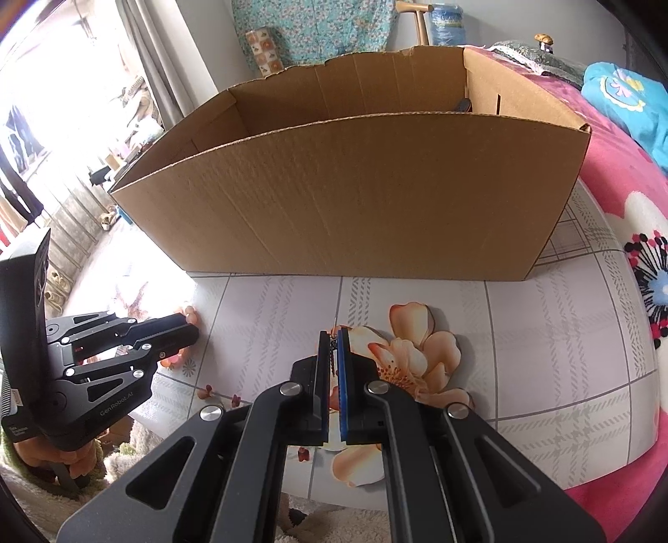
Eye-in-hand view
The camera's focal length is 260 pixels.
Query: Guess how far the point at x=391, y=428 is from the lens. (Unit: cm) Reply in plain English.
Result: The point at x=391, y=428 appears at a camera distance of 6.0 cm.
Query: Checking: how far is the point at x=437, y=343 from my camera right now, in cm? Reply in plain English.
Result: The point at x=437, y=343 has a depth from the camera of 13.5 cm.
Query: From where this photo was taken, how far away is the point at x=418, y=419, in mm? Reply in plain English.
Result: The point at x=418, y=419 is at a depth of 62 mm.
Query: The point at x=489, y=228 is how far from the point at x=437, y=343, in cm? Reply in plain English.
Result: Straight-line distance, the point at x=437, y=343 to the point at x=489, y=228: 7.0 cm.
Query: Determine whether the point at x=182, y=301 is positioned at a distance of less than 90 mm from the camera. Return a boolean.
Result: False
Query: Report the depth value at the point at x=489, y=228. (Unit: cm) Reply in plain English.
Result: The range from the camera to the point at x=489, y=228 is 10.7 cm.
